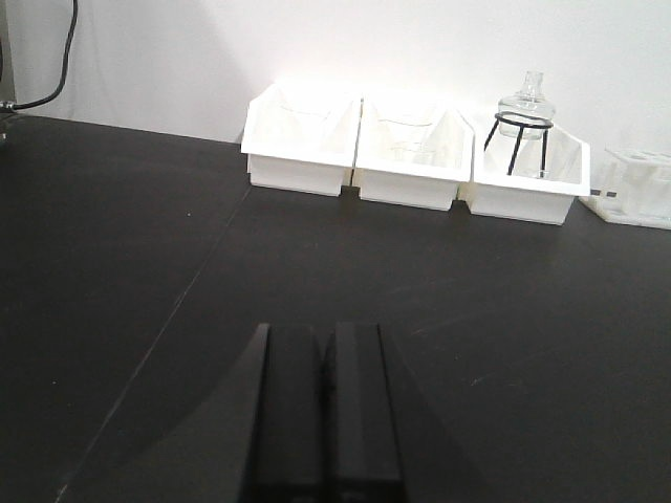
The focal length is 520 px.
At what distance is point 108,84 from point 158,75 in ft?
0.304

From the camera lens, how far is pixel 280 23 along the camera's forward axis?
85.0cm

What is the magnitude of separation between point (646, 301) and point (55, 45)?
0.943 m

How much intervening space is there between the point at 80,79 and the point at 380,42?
1.710 feet

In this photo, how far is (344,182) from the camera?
2.525 feet

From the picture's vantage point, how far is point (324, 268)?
1.798ft

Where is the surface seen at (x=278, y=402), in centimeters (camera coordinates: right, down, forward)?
(-0.7, 2.9, 8.9)

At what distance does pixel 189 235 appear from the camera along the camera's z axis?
23.02 inches

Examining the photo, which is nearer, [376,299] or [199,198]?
[376,299]

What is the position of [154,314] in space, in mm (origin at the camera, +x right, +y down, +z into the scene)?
(-141, 71, 441)

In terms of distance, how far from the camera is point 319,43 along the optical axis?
0.860 meters

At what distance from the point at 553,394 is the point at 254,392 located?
380 millimetres

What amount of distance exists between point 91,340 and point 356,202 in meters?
0.416

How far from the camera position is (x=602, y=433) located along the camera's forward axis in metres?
0.371

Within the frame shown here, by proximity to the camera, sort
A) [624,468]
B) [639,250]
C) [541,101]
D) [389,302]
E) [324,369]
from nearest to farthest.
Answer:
[324,369] < [624,468] < [389,302] < [639,250] < [541,101]

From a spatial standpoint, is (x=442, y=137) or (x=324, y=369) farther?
(x=442, y=137)

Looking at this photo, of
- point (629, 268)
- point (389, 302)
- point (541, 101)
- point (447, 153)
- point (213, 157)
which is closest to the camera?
point (389, 302)

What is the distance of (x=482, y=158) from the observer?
71.3cm

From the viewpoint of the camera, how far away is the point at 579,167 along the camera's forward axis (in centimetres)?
71.6

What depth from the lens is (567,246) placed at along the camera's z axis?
0.670 m

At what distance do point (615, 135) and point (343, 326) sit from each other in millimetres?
951

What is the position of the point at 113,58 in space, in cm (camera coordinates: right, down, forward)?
(-35.6, -29.5, 89.4)
